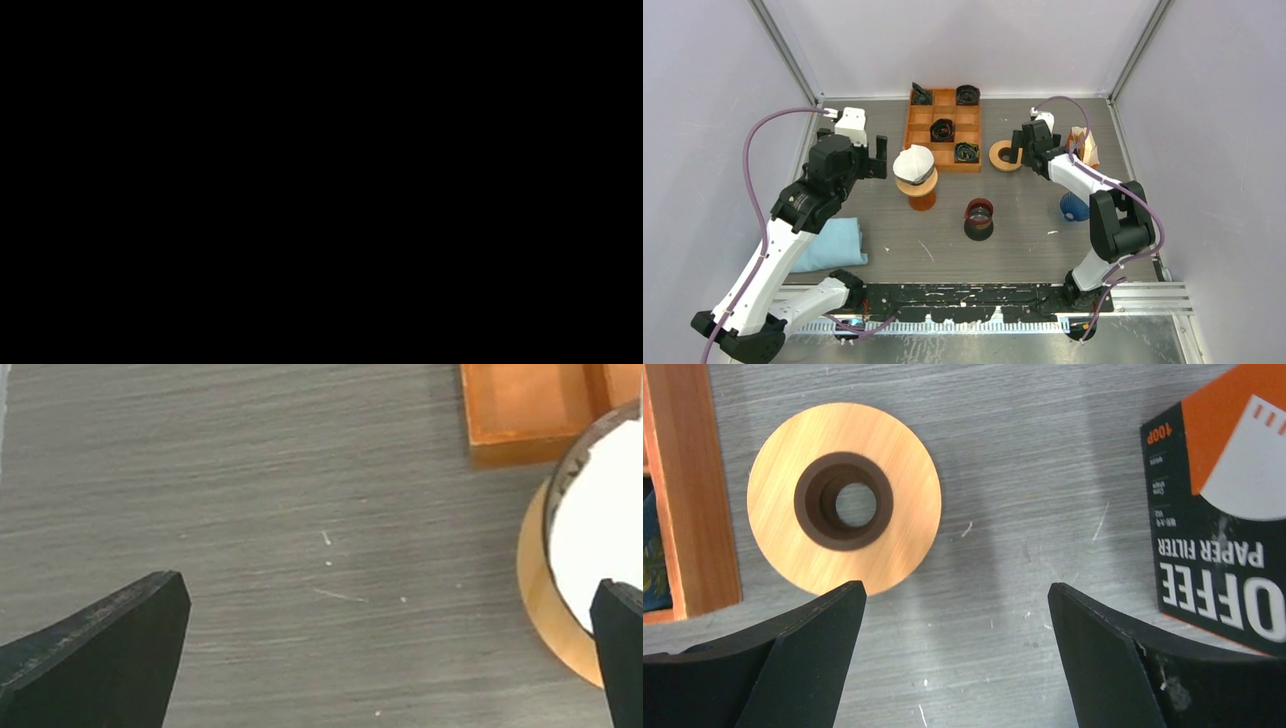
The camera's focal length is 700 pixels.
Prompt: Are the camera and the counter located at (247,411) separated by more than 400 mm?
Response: yes

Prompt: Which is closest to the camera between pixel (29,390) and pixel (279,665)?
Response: pixel (279,665)

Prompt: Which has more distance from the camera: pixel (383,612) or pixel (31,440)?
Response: pixel (31,440)

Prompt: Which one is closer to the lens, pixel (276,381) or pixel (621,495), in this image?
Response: pixel (621,495)

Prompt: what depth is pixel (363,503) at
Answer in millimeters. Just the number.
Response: 473

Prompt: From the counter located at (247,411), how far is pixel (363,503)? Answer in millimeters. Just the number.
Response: 112

